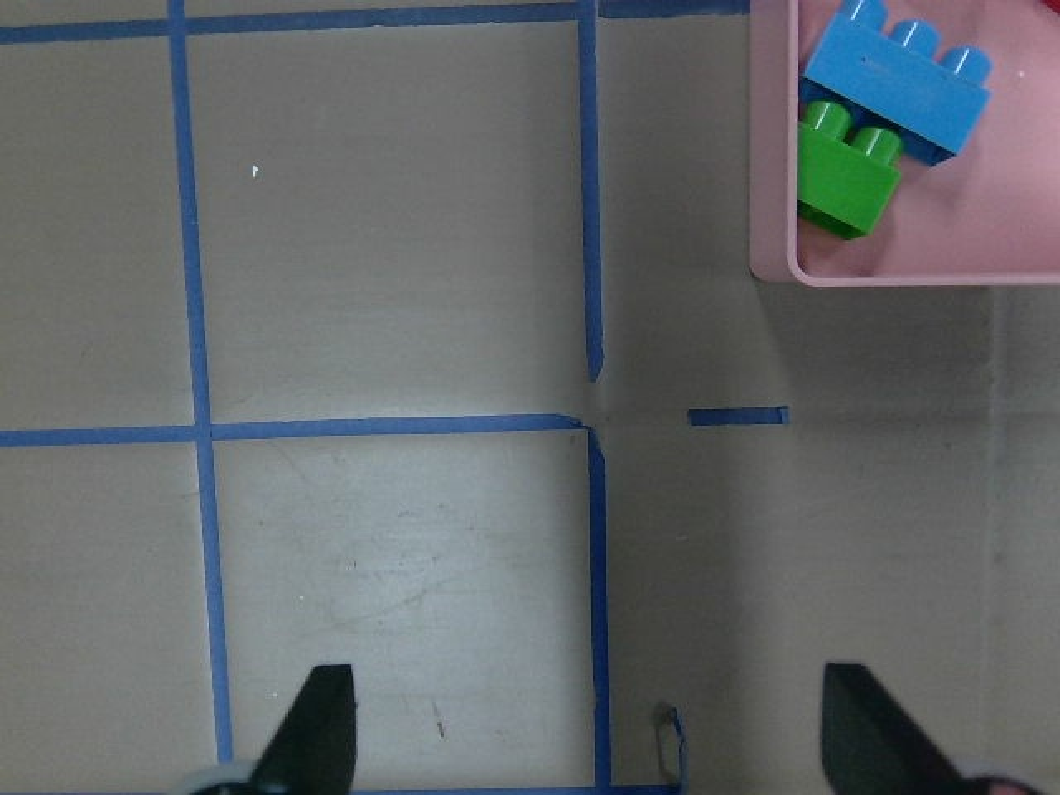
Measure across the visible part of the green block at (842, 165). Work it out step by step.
True span ≈ 5.6 cm
Edge pixels: (814, 222), (861, 128)
Span in the image = √((861 - 814)² + (222 - 128)²) = 105 px
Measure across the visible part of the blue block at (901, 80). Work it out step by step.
True span ≈ 9.5 cm
Edge pixels: (821, 40), (978, 119)
Span in the image = √((978 - 821)² + (119 - 40)²) = 176 px
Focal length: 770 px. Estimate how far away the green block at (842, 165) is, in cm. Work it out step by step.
Depth = focal length × true span / span in the image = 770 × 5.6 / 105 = 41.1 cm
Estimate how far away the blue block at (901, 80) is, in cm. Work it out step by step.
Depth = focal length × true span / span in the image = 770 × 9.5 / 176 = 41.6 cm
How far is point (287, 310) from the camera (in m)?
0.465
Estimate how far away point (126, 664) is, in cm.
48.6
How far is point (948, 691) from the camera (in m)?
0.477
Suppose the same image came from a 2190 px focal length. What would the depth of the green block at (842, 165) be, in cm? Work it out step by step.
Depth = focal length × true span / span in the image = 2190 × 5.6 / 105 = 116.8 cm
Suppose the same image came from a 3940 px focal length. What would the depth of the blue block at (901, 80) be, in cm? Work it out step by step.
Depth = focal length × true span / span in the image = 3940 × 9.5 / 176 = 212.7 cm
